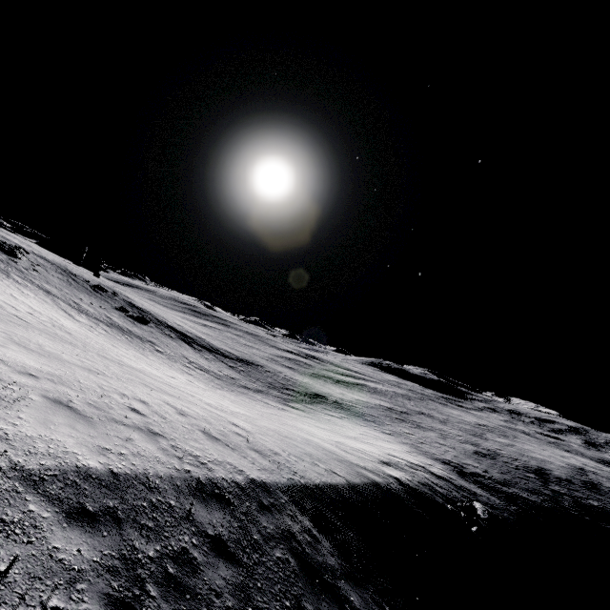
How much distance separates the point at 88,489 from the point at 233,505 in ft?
9.85

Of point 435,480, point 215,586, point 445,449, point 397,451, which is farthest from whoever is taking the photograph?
point 445,449

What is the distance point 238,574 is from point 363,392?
68.6 m

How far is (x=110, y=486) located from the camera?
15.1ft

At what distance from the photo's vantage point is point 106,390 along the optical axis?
813 centimetres

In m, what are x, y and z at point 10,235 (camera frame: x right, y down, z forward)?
(-42.27, -9.93, 43.84)

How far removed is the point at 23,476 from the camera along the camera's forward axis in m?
3.84

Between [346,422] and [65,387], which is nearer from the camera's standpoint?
[65,387]

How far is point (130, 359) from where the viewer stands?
19188 mm

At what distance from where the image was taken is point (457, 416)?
73312 mm

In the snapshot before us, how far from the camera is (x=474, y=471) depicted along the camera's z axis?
111 feet

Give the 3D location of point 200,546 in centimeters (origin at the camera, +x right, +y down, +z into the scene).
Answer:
(-170, 393, 496)

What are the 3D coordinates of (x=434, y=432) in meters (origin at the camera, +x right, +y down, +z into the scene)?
(20.39, 20.09, 48.16)

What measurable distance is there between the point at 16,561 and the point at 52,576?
39 centimetres

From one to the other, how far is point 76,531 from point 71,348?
10593 mm

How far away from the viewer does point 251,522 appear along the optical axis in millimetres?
6340

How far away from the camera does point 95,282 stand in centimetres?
4616

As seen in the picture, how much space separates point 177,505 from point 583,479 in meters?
62.2

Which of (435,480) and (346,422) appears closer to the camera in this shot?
(435,480)

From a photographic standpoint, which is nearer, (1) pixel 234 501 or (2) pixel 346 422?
(1) pixel 234 501

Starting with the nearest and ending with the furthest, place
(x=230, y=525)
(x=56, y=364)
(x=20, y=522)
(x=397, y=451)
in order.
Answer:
(x=20, y=522) → (x=230, y=525) → (x=56, y=364) → (x=397, y=451)

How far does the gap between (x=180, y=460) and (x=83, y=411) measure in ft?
7.31

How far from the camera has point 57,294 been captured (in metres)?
29.3
